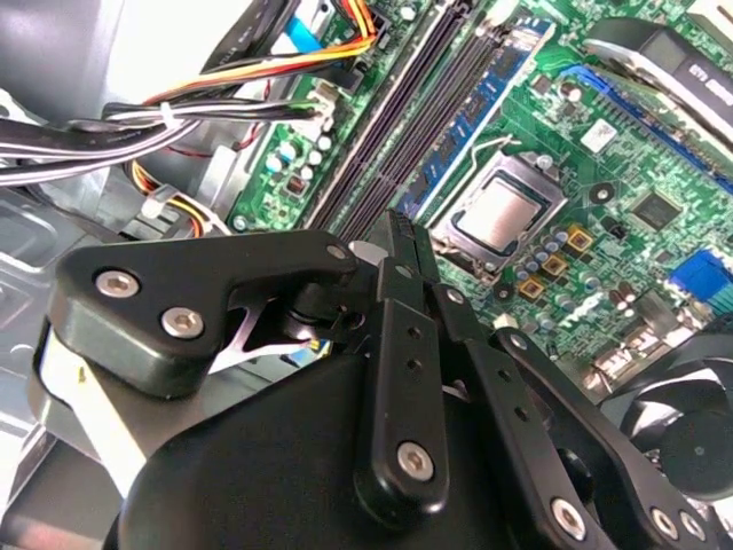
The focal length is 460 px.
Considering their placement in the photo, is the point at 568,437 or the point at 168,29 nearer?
the point at 568,437

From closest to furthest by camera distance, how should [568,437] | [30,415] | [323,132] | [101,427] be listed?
[101,427] → [568,437] → [30,415] → [323,132]

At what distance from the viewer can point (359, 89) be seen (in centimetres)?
20.8

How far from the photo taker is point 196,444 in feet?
0.20

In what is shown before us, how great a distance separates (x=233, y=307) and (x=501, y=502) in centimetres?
6.2

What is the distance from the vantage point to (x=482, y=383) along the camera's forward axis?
0.09 meters

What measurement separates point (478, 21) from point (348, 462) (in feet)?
0.60

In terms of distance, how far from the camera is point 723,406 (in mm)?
192

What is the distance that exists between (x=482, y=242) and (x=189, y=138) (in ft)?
0.54

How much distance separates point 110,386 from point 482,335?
8.6 cm

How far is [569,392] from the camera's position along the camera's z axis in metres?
0.11

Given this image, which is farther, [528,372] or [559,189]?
[559,189]

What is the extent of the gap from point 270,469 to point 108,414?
29 mm

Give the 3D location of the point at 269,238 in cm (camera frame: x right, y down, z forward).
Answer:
(-2.3, -0.8, 11.0)

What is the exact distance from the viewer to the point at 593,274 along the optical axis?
251 millimetres

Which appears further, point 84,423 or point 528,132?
point 528,132

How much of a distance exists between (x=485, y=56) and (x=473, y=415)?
16.3 cm

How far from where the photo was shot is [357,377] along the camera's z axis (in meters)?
0.09

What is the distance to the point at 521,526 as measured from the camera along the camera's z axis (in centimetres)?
6.8

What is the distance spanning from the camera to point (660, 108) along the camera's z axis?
0.15 meters

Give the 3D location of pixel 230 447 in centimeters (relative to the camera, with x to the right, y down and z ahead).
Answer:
(-1.9, 2.4, 6.2)

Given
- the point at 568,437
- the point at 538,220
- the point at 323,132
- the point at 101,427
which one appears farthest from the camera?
the point at 538,220

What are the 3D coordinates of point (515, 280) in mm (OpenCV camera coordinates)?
(86, 5, 257)
